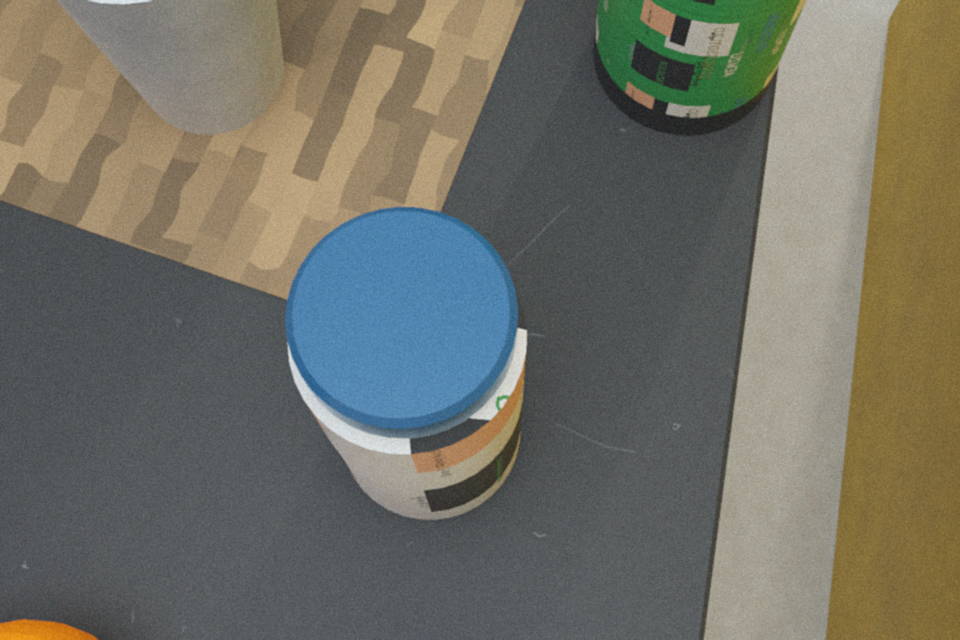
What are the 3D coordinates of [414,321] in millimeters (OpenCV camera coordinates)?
(-15, 0, 290)

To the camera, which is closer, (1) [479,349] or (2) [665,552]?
(1) [479,349]

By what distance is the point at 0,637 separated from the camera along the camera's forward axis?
13.85 inches

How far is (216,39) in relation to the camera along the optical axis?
387mm

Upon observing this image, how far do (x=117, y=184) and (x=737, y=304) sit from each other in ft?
0.75

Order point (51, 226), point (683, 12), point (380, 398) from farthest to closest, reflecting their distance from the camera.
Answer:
point (51, 226) > point (683, 12) > point (380, 398)

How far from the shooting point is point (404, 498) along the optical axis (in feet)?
1.21

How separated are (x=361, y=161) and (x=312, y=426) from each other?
0.10 meters

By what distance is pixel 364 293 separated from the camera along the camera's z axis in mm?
293

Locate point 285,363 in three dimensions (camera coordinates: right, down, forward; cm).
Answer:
(-6.8, 1.5, 43.0)

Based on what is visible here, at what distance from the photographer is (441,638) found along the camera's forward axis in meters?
0.40

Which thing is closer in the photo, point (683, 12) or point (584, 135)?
point (683, 12)

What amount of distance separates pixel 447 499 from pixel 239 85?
0.535 feet

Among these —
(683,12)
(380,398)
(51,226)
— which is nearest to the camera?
(380,398)

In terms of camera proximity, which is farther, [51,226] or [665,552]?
[51,226]

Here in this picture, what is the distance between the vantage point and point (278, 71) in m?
0.45

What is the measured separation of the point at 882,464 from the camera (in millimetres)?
925

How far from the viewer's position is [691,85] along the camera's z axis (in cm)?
41.7

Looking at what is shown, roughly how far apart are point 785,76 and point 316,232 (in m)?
0.82

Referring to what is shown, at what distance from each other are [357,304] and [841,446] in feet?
2.75

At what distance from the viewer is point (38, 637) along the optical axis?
0.35 meters

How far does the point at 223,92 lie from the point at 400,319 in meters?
0.17

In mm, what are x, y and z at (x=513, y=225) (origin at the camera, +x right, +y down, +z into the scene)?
(12, -34, 444)
